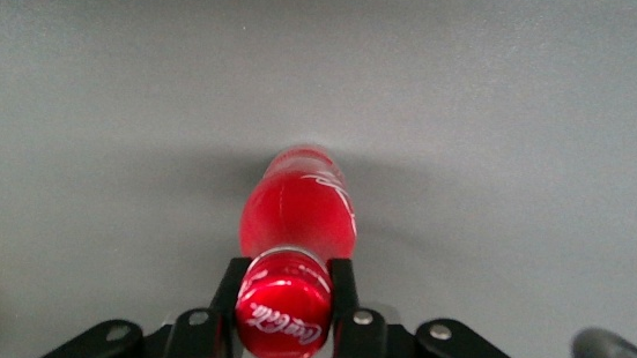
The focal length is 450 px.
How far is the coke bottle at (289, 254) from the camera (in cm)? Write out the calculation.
Physical size ≈ 3.9 cm
Opposite edges: (242, 252), (343, 257)
Size in the image = √((343 − 242)² + (257 − 252)²) = 101 px
Depth = focal length × physical size / size in the image = 450 × 3.9 / 101 = 17.4 cm
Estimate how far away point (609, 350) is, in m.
0.290
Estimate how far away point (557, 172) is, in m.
0.285
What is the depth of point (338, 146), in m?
0.293
